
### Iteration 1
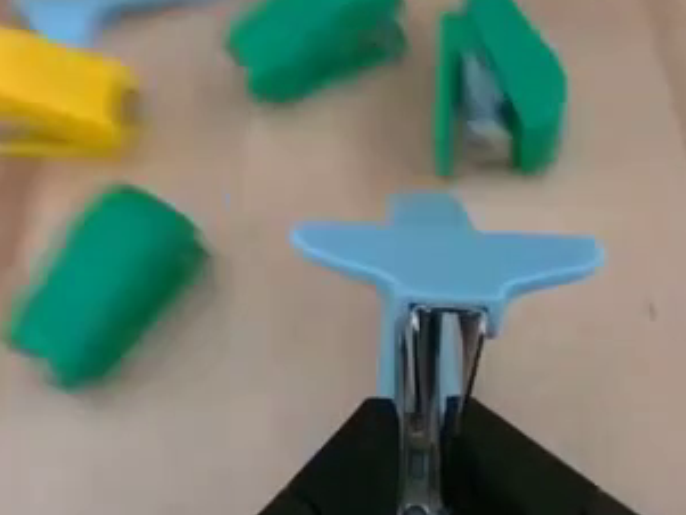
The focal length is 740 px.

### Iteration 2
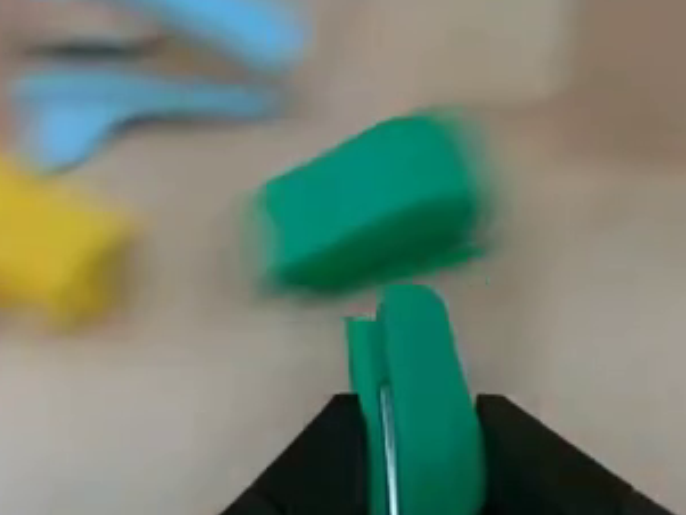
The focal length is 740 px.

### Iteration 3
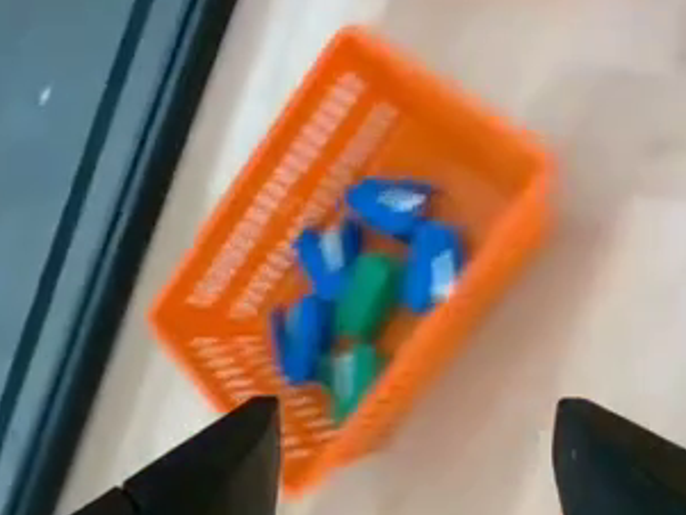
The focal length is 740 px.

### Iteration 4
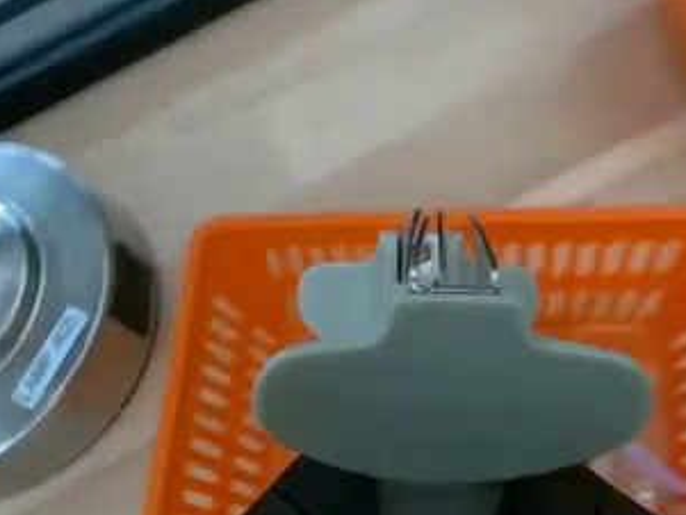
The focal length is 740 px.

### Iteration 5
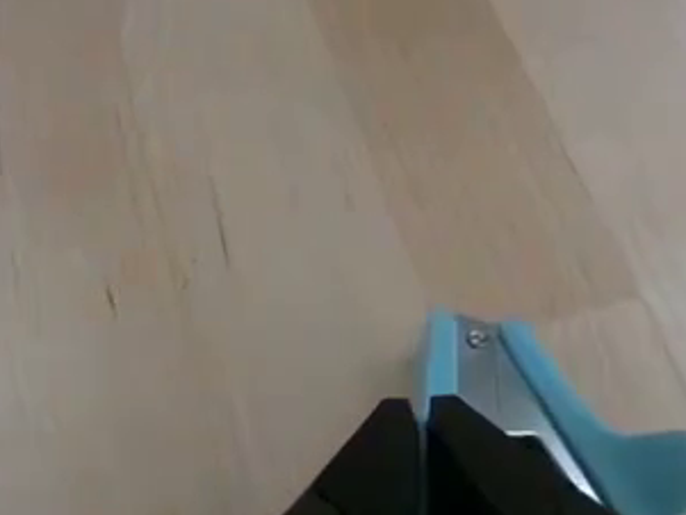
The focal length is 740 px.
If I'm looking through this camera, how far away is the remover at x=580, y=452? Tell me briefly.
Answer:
About 13.9 cm from the camera.
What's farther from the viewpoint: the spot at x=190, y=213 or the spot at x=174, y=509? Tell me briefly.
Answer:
Probably the spot at x=190, y=213.
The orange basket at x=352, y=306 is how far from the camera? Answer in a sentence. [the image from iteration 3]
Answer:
It's 31.0 cm away.
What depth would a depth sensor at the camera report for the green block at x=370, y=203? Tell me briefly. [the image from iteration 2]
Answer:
10.3 cm, roughly.
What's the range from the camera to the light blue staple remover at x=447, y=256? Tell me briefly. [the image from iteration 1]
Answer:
Around 10.7 cm.
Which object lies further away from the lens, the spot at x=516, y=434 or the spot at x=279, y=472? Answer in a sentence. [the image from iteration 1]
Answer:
I'd go with the spot at x=279, y=472.
